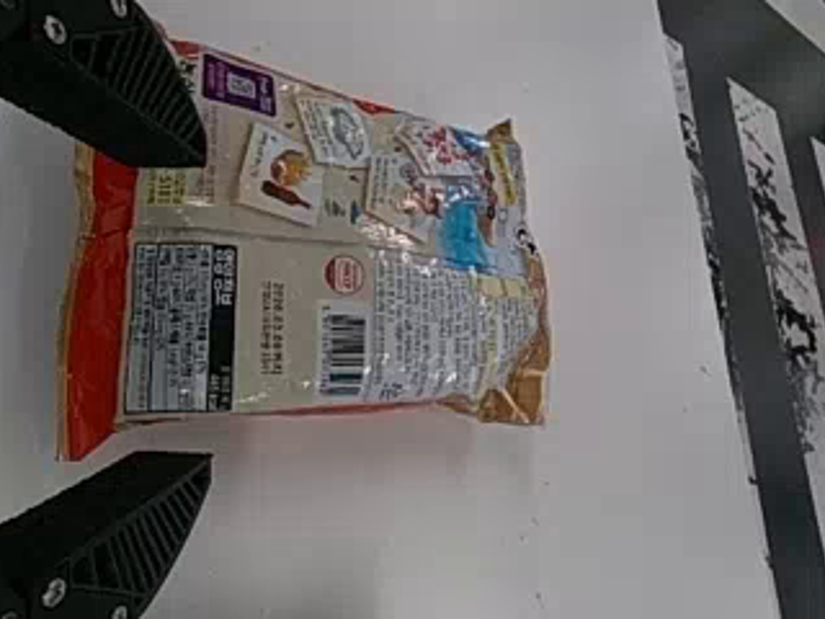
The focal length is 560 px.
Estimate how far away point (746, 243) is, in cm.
214.2
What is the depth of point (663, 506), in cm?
35.5
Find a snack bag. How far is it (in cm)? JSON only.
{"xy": [308, 277], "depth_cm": 20.7}
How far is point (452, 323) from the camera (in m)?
0.237
